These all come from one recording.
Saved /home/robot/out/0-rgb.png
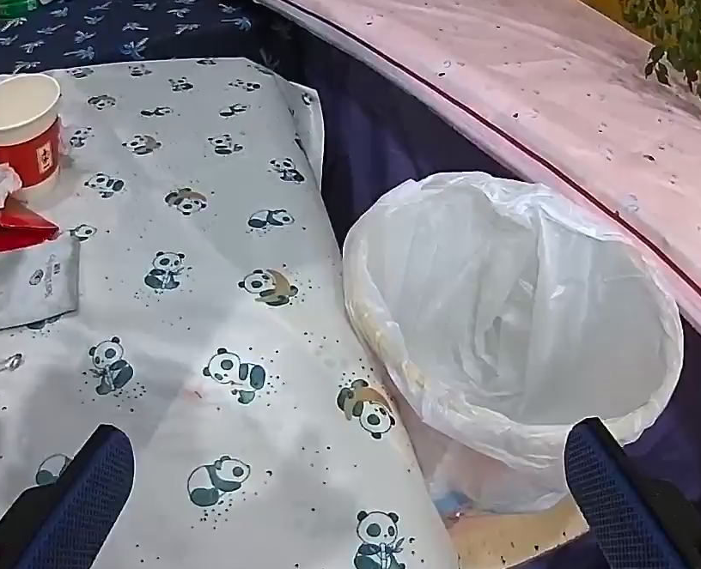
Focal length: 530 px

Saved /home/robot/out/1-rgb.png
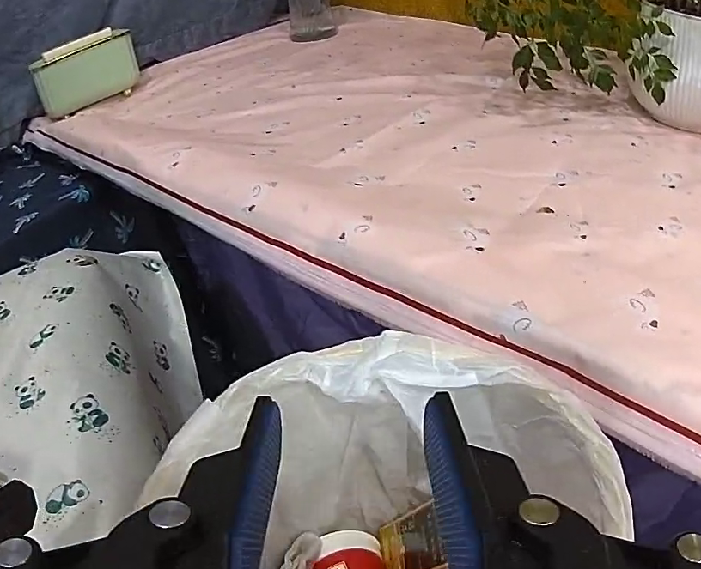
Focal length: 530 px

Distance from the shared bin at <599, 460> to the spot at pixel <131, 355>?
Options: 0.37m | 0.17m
0.37m

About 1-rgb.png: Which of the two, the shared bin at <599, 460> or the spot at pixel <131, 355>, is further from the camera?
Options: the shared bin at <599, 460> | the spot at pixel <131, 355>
the spot at pixel <131, 355>

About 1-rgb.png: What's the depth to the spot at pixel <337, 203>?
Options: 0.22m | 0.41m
0.41m

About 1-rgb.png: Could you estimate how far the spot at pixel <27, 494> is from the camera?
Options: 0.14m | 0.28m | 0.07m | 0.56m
0.14m

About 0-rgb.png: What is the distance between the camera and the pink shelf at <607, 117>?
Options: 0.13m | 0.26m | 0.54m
0.54m

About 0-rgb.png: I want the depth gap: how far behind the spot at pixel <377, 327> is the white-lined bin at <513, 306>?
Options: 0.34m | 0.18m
0.18m

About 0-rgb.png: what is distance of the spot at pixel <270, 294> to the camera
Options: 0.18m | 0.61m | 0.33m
0.33m

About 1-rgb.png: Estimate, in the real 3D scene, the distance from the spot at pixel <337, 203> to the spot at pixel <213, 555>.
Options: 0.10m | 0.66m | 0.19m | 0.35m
0.35m

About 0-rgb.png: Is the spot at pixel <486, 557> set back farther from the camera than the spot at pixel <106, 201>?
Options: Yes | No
Yes

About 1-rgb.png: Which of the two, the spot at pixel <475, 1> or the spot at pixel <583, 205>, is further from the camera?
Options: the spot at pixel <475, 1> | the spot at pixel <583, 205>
the spot at pixel <475, 1>

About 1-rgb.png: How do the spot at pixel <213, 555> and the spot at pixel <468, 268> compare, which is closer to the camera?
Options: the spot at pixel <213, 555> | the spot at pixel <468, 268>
the spot at pixel <213, 555>

